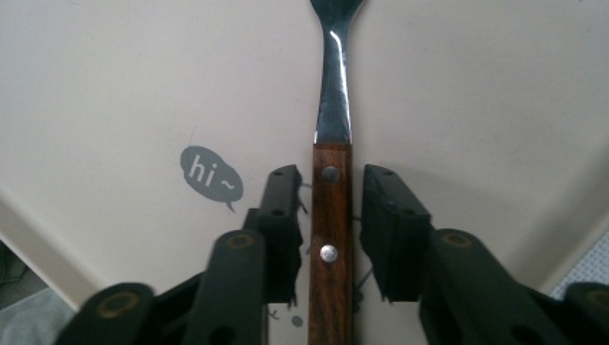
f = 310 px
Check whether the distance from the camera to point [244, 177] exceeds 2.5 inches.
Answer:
Yes.
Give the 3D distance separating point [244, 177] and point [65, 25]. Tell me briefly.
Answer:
As the crow flies, point [244, 177] to point [65, 25] is 4.6 inches.
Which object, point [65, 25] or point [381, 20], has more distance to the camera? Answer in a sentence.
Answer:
Comparing point [65, 25] with point [381, 20], the object at greater depth is point [65, 25].
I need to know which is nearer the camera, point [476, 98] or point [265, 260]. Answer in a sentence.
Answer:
Between point [476, 98] and point [265, 260], the lens is nearest to point [265, 260].
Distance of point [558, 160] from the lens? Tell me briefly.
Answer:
In camera coordinates, point [558, 160] has a depth of 3.8 inches.
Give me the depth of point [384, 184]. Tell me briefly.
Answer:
By my estimate, point [384, 184] is 3.2 inches from the camera.
